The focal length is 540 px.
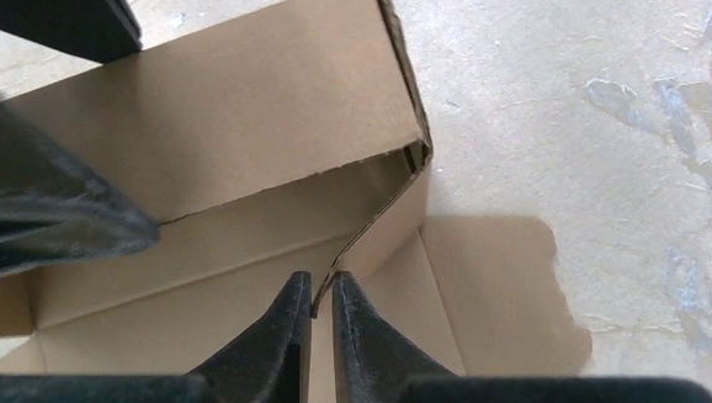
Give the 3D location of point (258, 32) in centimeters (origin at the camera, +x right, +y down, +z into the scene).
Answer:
(-2.5, -4.3, 13.8)

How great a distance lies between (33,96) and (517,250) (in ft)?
0.576

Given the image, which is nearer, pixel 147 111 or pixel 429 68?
pixel 147 111

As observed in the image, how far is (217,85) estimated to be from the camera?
0.445ft

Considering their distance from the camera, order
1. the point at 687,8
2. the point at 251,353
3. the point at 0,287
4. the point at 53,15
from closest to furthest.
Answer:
the point at 251,353, the point at 53,15, the point at 0,287, the point at 687,8

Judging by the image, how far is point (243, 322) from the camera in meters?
0.222

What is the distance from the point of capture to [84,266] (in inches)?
9.10

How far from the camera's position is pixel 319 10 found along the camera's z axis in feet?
0.453

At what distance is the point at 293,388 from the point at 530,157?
0.165 m

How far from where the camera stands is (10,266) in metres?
0.105

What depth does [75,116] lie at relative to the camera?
0.138 meters

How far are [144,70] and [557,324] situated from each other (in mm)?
172

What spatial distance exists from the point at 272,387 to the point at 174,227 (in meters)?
0.179

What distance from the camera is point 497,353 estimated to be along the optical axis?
20.9cm

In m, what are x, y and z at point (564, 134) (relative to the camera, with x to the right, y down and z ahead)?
(0.084, -0.027, 0.223)

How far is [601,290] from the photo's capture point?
210 millimetres

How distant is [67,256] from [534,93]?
0.187 metres

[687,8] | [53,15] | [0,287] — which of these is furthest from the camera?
[687,8]

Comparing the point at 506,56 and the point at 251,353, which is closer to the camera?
the point at 251,353

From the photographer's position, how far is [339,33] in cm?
13.6

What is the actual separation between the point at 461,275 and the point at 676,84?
11.6 centimetres

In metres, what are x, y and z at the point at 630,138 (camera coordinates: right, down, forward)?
(0.109, -0.025, 0.221)

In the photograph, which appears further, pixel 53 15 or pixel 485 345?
pixel 485 345
